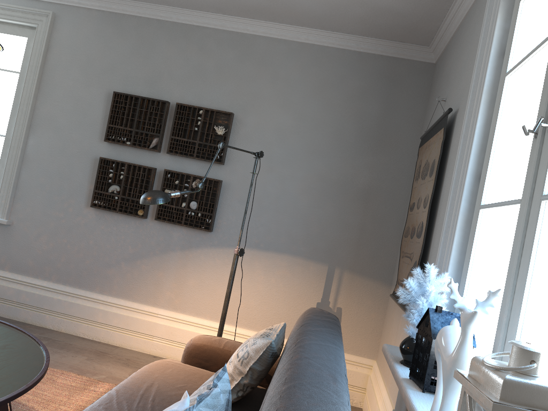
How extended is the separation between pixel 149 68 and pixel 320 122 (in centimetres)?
148

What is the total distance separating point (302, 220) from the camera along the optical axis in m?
3.68

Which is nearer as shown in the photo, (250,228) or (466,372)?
(466,372)

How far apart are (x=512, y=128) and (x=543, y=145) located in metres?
0.34

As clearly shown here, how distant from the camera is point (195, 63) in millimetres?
3851

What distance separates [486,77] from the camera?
206cm

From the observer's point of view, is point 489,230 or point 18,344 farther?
point 18,344

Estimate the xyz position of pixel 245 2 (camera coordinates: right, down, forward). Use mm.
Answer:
(-209, -1459, 3461)

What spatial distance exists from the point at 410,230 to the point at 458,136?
787 millimetres

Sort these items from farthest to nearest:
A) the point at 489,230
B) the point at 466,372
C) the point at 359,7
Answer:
the point at 359,7
the point at 489,230
the point at 466,372

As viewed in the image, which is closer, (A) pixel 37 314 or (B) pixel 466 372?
(B) pixel 466 372

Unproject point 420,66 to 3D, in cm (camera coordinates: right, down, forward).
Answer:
(112, -105, 364)

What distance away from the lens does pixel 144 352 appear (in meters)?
3.72

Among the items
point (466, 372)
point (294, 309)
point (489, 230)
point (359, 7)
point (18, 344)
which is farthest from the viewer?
point (294, 309)

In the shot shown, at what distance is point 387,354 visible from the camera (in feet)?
6.68

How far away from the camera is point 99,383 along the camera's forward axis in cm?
289

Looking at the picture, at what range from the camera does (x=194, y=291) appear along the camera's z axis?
374 centimetres

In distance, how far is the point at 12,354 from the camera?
6.28 ft

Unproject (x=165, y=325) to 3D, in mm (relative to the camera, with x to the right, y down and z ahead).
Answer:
(-852, 960, 3712)

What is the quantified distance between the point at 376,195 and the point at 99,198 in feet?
7.22

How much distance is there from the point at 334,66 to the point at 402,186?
3.52 ft

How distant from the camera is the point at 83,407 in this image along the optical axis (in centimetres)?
258

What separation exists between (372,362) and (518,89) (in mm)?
2402
